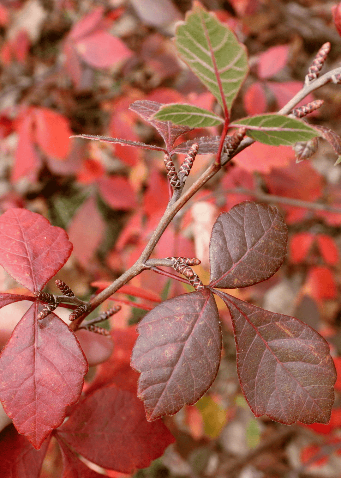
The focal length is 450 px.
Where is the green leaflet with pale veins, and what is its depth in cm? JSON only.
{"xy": [212, 53], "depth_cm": 9.4}
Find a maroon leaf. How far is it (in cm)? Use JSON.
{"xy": [281, 365], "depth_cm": 11.1}
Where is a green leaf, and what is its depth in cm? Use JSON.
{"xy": [277, 129], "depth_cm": 9.7}
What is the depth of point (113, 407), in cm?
15.0
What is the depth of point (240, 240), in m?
0.12
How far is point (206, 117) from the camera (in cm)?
10.4
